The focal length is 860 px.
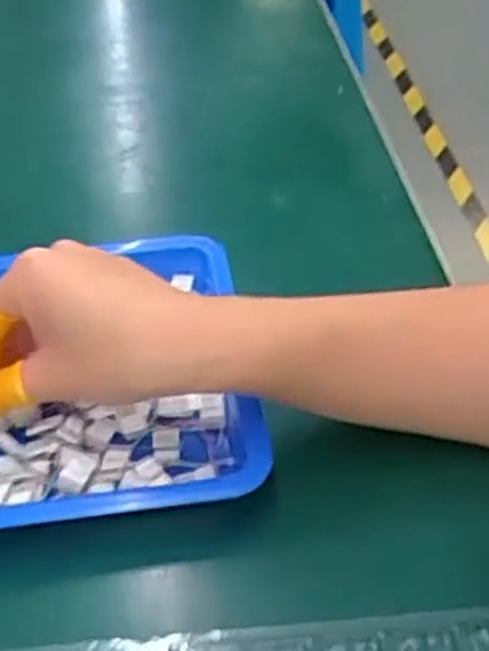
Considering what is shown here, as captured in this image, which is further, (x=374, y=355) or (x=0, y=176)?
(x=0, y=176)

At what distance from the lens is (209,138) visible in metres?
0.60

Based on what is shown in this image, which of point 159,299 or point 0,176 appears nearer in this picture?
point 159,299

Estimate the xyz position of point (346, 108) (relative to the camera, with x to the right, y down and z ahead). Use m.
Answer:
(0.074, -0.159, 0.638)

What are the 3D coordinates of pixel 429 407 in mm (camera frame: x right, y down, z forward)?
(80, 36, 384)

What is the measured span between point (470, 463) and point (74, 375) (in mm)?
181

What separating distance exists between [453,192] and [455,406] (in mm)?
1474

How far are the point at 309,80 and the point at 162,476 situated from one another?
372 millimetres

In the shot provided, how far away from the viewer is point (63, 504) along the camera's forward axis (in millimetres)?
357

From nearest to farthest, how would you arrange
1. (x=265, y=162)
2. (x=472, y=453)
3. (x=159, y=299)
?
1. (x=159, y=299)
2. (x=472, y=453)
3. (x=265, y=162)

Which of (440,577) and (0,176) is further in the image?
(0,176)

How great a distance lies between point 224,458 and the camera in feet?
1.31

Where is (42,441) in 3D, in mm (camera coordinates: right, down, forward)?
(-94, 54, 396)

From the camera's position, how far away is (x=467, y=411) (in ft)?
1.27

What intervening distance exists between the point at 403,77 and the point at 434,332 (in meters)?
1.88

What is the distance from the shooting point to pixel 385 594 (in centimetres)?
38.0

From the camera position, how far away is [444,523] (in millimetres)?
385

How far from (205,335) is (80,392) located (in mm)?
59

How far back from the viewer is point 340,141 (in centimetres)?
62.1

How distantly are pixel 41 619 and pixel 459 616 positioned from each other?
0.577ft

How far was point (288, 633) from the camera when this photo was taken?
1.106 feet

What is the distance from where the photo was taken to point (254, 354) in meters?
0.35

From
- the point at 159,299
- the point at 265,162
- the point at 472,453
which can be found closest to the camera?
the point at 159,299
